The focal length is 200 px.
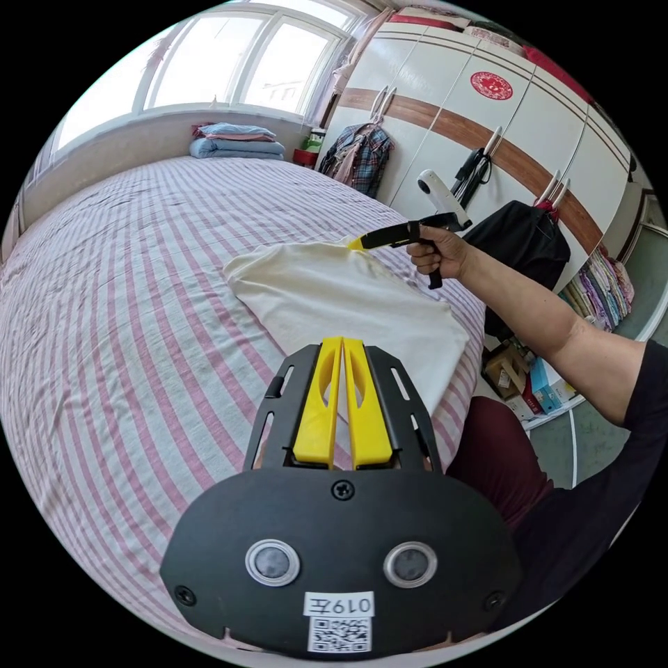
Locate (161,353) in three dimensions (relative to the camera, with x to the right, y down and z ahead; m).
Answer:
(-0.253, 0.023, 0.215)

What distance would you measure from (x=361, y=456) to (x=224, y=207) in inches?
30.38

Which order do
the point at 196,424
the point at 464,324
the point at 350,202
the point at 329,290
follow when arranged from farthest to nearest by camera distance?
the point at 350,202
the point at 464,324
the point at 329,290
the point at 196,424

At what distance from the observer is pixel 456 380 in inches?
13.84

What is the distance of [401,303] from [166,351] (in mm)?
442

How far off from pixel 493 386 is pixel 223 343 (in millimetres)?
2433

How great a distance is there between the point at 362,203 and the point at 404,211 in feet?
3.69

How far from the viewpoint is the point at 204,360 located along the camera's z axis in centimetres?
23.8

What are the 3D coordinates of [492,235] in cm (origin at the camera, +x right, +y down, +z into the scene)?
(129.7, -84.7, 118.5)

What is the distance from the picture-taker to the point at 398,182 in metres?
1.60

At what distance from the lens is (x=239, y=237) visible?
43.3cm

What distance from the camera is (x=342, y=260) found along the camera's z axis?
0.44 metres

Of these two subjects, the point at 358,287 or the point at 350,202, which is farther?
the point at 350,202

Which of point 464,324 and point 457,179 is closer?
point 464,324

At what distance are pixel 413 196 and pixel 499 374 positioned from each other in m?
2.03

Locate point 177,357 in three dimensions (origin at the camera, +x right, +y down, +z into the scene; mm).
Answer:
(-226, 28, 223)

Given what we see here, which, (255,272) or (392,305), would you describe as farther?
(392,305)

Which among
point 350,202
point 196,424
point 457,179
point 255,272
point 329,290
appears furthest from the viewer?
point 457,179

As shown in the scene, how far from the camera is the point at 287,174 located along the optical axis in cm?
98.9

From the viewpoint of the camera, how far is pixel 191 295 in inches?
11.16

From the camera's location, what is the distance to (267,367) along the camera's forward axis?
0.27 meters

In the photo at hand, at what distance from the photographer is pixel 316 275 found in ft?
1.25

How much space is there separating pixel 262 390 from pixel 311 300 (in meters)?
0.17
